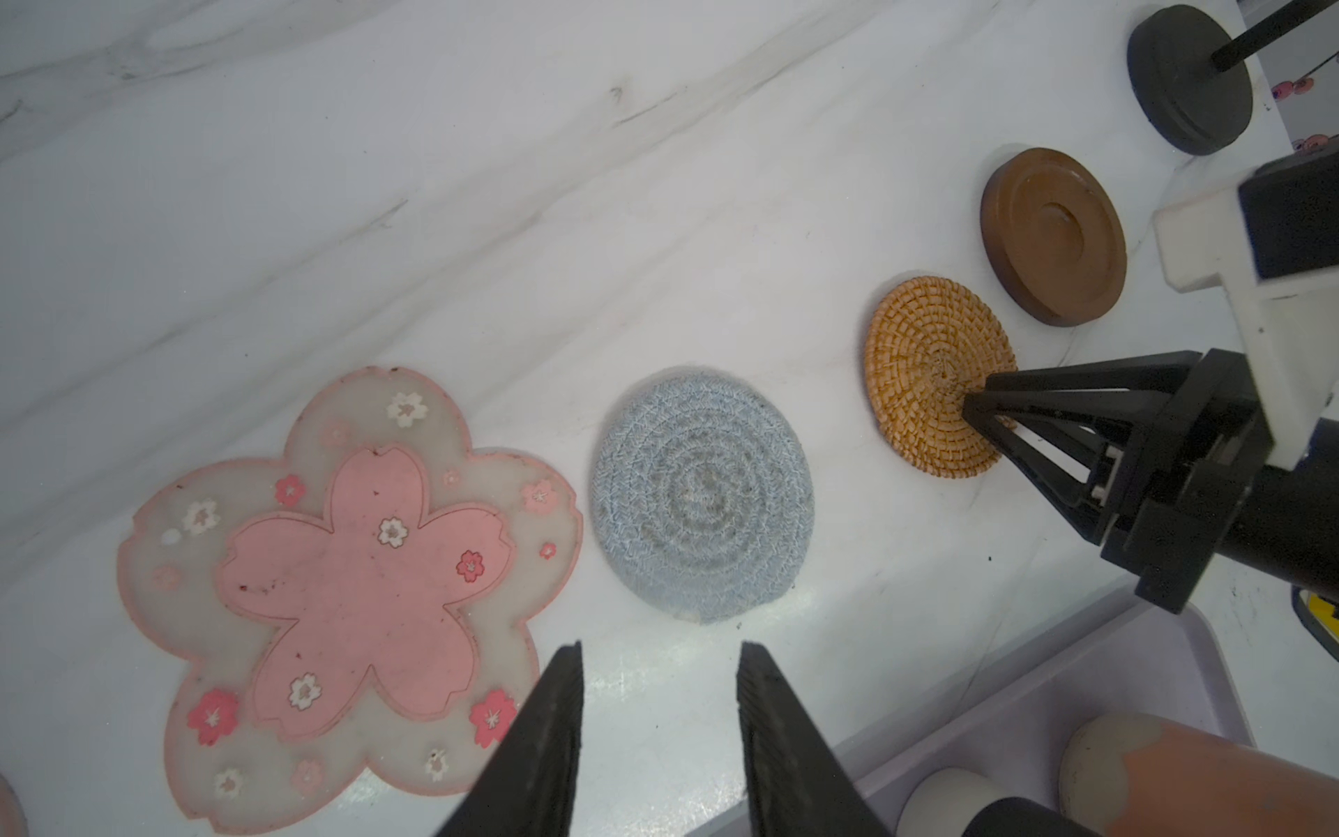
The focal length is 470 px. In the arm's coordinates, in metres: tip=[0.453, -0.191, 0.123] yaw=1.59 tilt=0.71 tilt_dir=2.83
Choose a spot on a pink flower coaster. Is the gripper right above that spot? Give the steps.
Pink flower coaster: at (361, 579)
Going straight down, the gripper lands at: (594, 586)
Gap right in the picture ≈ -0.088 m
Gap up in the picture ≈ 0.006 m
Picture right, in the arm's axes = (cos(yaw), sin(yaw)) = (cos(1.59), sin(1.59)) = (-0.019, 1.000)
Picture up, in the arm's axes = (-sin(yaw), cos(yaw)) = (-1.000, -0.019)
Move = gap right × picture right + gap up × picture up = -0.088 × (-0.019, 1.000) + 0.006 × (-1.000, -0.019) = (-0.004, -0.088) m
Goal = tip + move = (0.453, -0.191) + (-0.004, -0.088) = (0.449, -0.279) m
Distance to move = √((-0.004)² + (-0.088)²) = 0.088 m
Lined up (within 0.02 m)? 0.088 ≥ 0.02, so no
